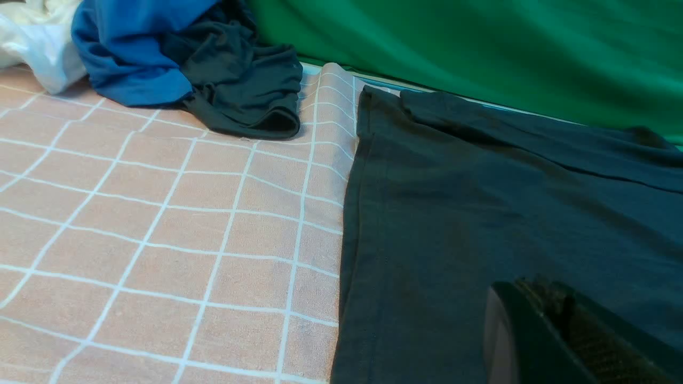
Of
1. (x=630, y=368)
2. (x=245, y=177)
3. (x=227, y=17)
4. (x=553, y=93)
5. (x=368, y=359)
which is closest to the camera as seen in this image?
(x=630, y=368)

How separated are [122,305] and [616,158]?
0.542m

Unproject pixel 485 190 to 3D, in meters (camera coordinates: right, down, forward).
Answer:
(0.131, -0.007, 0.444)

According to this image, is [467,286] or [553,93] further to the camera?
[553,93]

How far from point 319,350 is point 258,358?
0.112 ft

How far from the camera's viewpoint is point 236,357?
252 mm

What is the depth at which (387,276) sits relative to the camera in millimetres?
328

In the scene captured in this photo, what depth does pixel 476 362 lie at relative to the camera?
0.286m

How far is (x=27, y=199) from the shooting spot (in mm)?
309

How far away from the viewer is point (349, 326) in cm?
28.6

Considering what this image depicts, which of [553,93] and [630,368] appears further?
[553,93]

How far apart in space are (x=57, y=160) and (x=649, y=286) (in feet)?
1.512

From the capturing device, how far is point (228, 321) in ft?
0.882

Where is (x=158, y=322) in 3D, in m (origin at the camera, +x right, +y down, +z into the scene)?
(-0.099, 0.067, 0.258)

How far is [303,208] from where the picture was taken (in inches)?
14.47

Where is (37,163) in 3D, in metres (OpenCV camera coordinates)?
(-0.214, -0.024, 0.339)

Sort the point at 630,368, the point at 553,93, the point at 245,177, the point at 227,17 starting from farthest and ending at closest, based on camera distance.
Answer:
the point at 553,93, the point at 227,17, the point at 245,177, the point at 630,368

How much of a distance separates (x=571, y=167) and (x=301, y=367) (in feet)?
1.303

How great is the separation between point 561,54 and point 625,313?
1.196 ft

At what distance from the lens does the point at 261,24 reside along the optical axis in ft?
1.937

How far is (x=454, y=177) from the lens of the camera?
1.478 feet

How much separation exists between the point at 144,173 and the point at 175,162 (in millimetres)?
26
